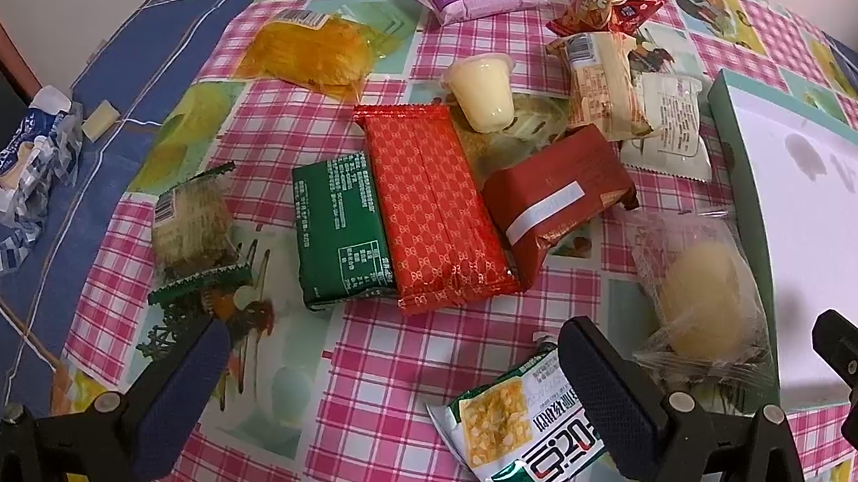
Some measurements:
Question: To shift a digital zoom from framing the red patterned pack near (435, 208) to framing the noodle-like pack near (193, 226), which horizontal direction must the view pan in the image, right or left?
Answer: left

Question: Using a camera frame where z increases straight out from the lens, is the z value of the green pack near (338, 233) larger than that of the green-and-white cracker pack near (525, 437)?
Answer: yes

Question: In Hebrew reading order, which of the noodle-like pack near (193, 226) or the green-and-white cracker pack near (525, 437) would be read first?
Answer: the green-and-white cracker pack

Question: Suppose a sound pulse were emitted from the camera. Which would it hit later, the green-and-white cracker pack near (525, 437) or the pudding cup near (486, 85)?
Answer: the pudding cup

